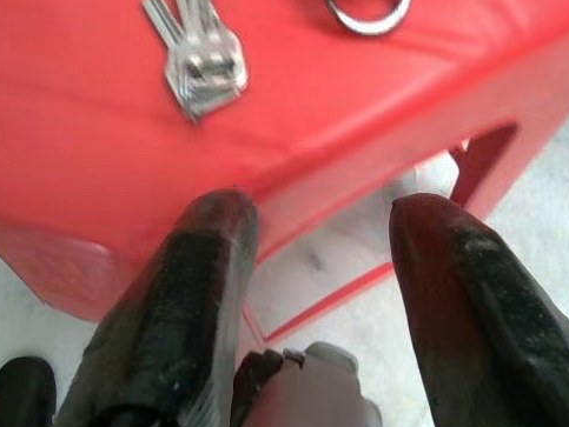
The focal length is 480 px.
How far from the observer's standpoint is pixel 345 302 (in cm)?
54.5

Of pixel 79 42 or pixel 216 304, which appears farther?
pixel 79 42

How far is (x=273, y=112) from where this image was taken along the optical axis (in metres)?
0.131

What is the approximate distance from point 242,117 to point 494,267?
8.5 centimetres

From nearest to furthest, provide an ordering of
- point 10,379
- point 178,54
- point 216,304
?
point 216,304 → point 178,54 → point 10,379

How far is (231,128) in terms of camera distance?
0.424ft

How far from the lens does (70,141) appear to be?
128 mm

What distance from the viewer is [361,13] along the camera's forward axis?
0.134m

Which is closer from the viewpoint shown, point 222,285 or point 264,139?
point 222,285

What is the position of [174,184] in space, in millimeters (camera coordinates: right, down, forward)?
(-29, -8, 127)

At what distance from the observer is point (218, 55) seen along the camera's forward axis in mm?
125

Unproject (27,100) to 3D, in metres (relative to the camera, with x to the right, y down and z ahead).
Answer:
(-0.069, -0.031, 0.129)

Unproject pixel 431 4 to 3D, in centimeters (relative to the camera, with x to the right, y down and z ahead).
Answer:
(4.4, -6.3, 13.7)

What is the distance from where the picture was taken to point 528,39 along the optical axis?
5.57 inches

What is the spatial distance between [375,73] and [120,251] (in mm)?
86

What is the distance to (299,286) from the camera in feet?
1.820

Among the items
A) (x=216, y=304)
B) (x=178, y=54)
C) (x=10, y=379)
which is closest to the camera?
(x=216, y=304)

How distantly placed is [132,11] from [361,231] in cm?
46.1

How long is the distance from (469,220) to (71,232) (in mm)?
99

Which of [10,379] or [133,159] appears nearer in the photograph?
[133,159]

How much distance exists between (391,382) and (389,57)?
46.9 centimetres

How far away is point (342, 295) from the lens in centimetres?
54.6
